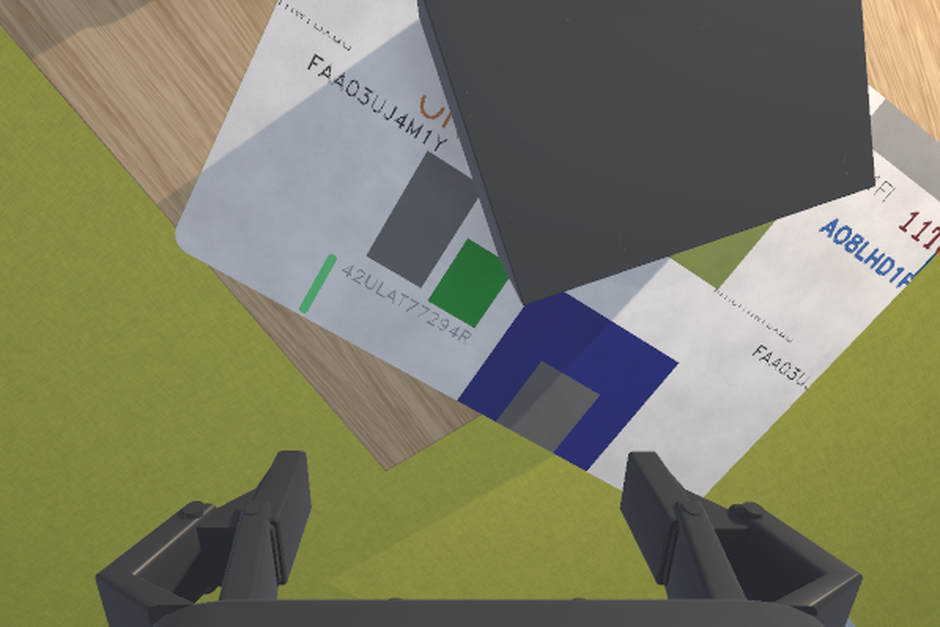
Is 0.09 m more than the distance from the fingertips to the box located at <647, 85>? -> no
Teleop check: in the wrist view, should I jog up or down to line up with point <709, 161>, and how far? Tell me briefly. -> It's 0.088 m up.
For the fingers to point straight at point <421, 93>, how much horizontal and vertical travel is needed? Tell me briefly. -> Approximately 0.018 m left and 0.123 m up.
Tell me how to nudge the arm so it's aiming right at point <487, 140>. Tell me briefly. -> 0.014 m right and 0.097 m up, then it's aligned.
